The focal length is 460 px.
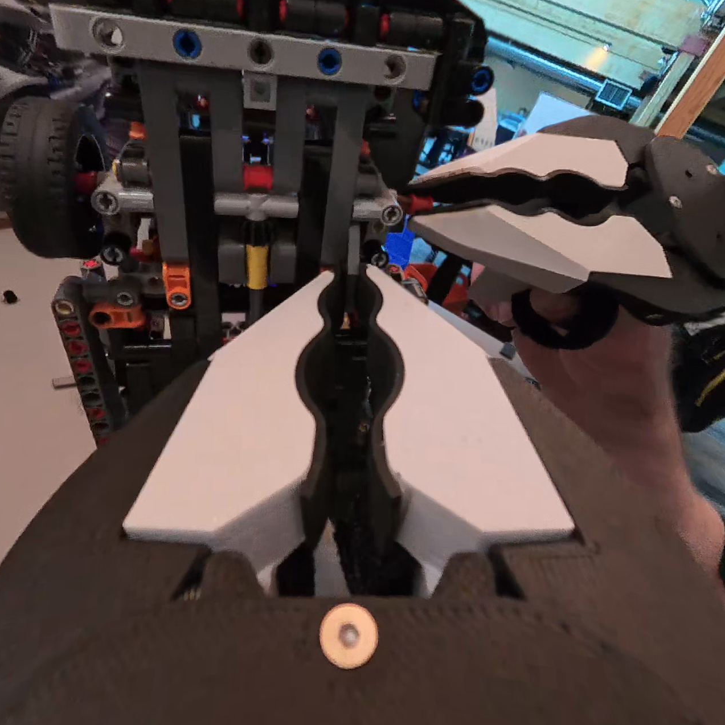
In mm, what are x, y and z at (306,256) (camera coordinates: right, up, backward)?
(-18, 34, -140)

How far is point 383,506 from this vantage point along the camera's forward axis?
75 mm

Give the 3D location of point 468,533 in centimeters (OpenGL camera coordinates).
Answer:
(1.4, -2.3, -6.6)

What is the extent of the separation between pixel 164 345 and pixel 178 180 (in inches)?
2.32

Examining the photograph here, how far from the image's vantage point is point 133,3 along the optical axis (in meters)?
0.090

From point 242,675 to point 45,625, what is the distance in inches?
1.01

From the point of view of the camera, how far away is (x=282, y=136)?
115 mm

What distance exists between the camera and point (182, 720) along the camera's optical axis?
0.153ft

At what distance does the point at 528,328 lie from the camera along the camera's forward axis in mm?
202

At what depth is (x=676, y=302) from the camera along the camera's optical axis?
0.556ft

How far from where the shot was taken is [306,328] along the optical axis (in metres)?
0.103

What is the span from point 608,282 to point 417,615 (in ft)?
0.468

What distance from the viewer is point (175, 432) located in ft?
0.259

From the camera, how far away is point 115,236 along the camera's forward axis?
0.128m

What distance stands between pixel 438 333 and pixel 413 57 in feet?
0.221

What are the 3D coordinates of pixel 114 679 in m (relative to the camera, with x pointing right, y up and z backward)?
(-0.025, -0.031, -0.049)
